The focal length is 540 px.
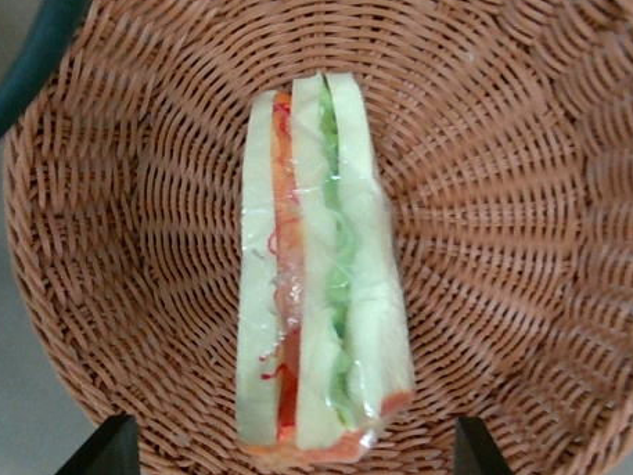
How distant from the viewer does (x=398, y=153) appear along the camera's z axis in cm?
24.5

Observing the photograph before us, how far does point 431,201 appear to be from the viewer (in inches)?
9.59

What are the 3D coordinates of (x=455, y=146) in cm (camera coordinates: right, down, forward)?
(6.1, -4.0, 23.6)

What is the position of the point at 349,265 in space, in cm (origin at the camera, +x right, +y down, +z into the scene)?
(1.2, 1.0, 18.4)

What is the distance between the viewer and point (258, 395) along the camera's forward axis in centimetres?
16.4

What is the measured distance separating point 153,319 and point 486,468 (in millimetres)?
212

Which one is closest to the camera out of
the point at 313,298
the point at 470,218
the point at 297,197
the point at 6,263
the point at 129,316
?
the point at 313,298

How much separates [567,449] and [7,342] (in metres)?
0.315

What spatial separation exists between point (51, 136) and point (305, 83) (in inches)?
4.60

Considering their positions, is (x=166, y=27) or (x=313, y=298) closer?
(x=313, y=298)

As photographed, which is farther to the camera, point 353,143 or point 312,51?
point 312,51

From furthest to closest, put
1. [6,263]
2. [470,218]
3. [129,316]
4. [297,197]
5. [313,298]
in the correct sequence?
[6,263], [129,316], [470,218], [297,197], [313,298]

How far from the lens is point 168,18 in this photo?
24.3cm

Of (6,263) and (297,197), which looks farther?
(6,263)

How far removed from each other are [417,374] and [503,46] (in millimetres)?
155

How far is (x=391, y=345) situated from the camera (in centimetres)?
17.3

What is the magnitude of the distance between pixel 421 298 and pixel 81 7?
0.185 meters

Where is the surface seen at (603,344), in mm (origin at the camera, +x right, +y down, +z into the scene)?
(119, 44, 215)

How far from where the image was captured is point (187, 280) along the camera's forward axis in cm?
28.0

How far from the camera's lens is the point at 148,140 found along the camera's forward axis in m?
0.271

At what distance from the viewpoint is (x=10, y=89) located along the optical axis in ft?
0.717

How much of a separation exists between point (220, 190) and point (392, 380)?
0.137m

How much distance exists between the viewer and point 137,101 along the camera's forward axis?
0.264 m
